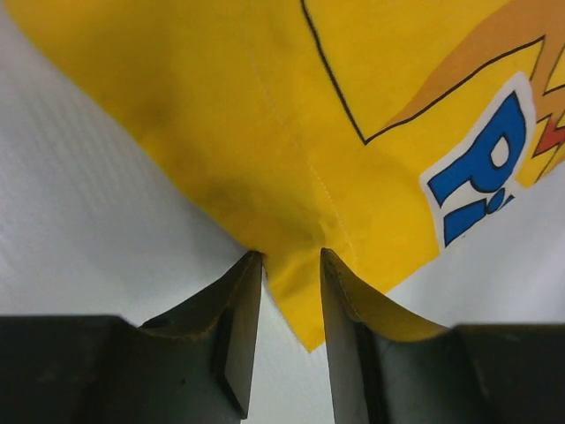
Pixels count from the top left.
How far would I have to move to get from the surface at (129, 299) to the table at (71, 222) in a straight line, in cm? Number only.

3.6

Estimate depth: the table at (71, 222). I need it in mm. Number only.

103

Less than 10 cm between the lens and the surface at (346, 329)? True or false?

true

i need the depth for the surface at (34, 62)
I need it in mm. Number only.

82

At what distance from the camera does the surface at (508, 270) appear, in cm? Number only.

26.0

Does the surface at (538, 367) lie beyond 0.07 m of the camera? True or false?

false

